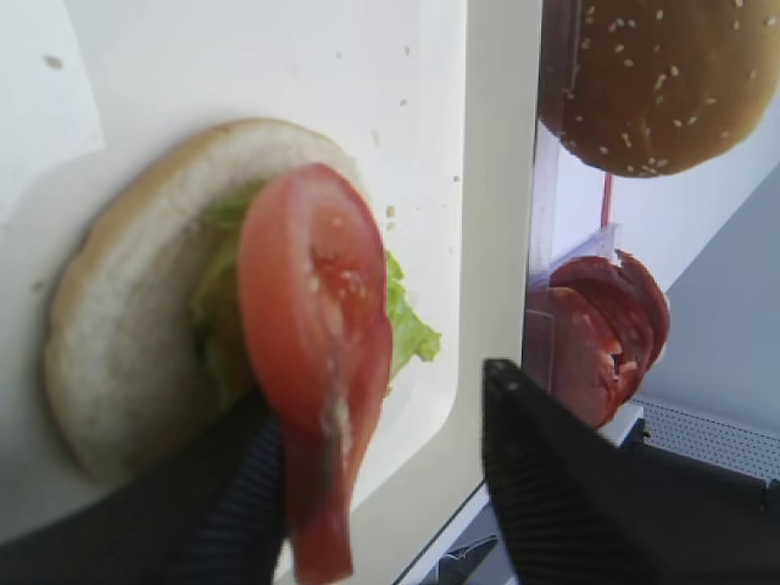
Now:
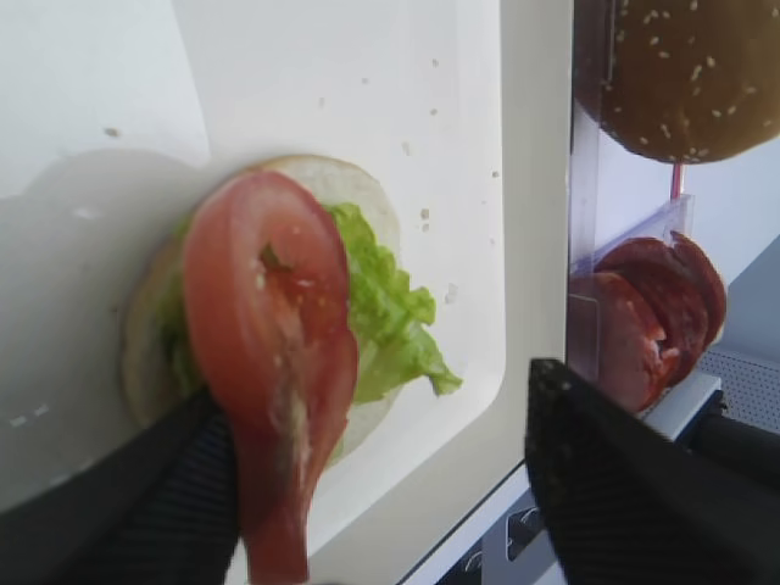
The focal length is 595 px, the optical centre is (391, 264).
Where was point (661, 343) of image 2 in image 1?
[616, 357]
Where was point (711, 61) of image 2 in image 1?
[674, 70]
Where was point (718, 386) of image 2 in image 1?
[641, 415]
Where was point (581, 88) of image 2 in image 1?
[543, 97]
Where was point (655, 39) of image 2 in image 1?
[620, 47]
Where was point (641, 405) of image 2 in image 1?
[599, 421]
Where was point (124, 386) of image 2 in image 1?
[47, 384]
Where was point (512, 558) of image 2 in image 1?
out of view
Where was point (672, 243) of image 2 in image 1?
[617, 261]
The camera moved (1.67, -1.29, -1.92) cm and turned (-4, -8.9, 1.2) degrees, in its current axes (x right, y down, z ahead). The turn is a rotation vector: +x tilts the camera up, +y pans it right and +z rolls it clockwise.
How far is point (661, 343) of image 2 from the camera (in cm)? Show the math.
In image 1: (616, 357)
Lens distortion: small
With the camera's turn undone = (616, 357) rotated by (4, 8.9, -1.2) degrees = (728, 314)
Disparity in x = 728 - 661 = 67 px
Pixels from centre = 728 - 391 = 337 px
Depth = (focal length * move right - pixels from centre * move ahead) / disparity = (595 * 1.67 - 337 * (-1.92)) / 67 = (993.65 - (-647.04)) / 67 = 1640.69 / 67 = 24.5 cm
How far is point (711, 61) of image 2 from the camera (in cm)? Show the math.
In image 1: (674, 70)
Lens distortion: small
With the camera's turn undone = (674, 70) rotated by (4, 8.9, -1.2) degrees = (802, -6)
Disparity in x = 802 - 711 = 91 px
Pixels from centre = 802 - 391 = 411 px
Depth = (focal length * move right - pixels from centre * move ahead) / disparity = (595 * 1.67 - 411 * (-1.92)) / 91 = (993.65 - (-789.12)) / 91 = 1782.77 / 91 = 19.6 cm
